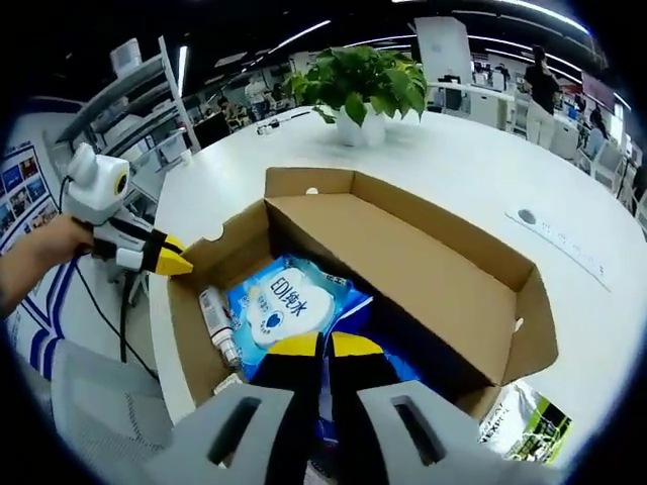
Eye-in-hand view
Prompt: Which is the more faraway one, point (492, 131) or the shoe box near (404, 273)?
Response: Point (492, 131) sits farther back.

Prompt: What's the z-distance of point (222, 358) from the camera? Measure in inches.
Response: Estimated at 7 inches.

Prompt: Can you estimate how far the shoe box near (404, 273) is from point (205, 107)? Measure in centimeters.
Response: Roughly 667 centimeters in a straight line.

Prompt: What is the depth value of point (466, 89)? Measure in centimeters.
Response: It's about 185 centimeters away.

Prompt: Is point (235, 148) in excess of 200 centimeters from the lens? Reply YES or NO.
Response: NO

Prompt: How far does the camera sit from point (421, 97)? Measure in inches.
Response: The camera is 16 inches from point (421, 97).

